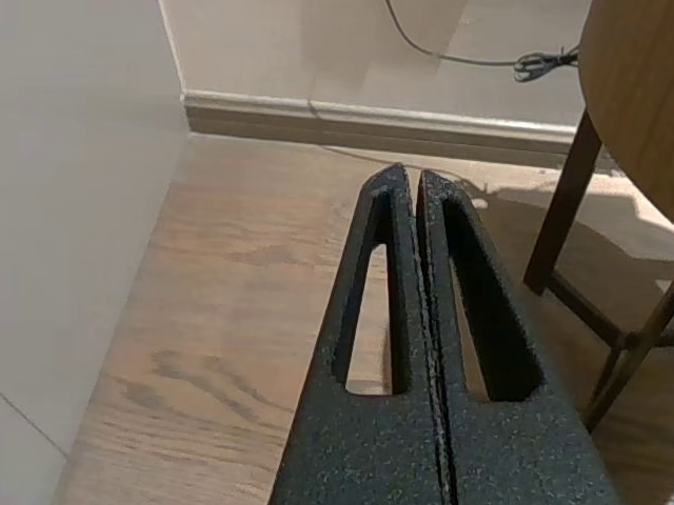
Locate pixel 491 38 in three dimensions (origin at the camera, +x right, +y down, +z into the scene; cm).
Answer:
(21.1, -29.3, 91.5)

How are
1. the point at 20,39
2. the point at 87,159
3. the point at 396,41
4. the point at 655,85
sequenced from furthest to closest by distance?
the point at 396,41 > the point at 87,159 > the point at 20,39 > the point at 655,85

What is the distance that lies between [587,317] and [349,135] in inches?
18.56

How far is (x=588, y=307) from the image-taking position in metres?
0.885

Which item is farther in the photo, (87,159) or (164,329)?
(164,329)

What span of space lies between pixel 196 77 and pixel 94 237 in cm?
37.1

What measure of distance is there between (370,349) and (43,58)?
0.532 m

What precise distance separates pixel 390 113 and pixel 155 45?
36.4 centimetres

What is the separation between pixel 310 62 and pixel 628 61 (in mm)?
662

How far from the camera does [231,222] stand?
1.065 metres

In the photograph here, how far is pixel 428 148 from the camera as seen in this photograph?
111.3cm

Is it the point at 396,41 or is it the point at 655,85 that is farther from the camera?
the point at 396,41

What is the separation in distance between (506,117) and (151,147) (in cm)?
52.9

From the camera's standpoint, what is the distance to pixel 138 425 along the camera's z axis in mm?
888

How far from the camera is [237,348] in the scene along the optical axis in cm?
94.4

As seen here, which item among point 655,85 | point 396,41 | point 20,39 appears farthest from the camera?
point 396,41

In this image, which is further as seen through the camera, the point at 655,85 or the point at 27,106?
the point at 27,106

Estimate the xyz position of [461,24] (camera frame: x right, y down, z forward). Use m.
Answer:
(0.169, -0.308, 0.904)

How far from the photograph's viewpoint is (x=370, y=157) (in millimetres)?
1132

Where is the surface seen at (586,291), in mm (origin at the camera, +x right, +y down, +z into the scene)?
(349, 54, 955)

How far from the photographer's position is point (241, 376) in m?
0.922

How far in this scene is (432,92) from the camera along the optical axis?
1018mm

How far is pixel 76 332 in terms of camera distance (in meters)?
0.814
